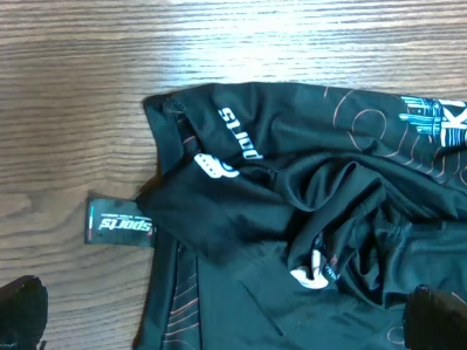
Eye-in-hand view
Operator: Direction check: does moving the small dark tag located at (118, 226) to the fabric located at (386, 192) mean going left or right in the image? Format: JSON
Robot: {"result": "right"}
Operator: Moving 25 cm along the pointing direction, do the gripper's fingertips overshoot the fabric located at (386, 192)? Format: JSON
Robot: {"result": true}
